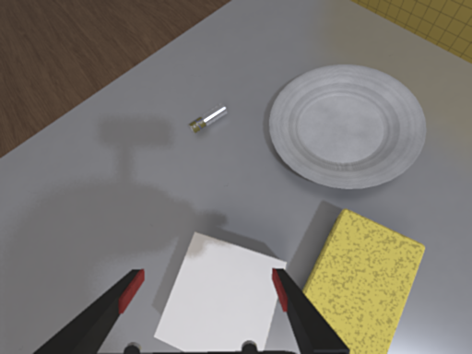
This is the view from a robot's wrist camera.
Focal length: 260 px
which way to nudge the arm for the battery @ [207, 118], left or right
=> left
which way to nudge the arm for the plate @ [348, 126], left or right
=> right
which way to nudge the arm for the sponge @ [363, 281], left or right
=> right
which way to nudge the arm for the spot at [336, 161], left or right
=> right
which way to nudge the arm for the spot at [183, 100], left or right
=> left
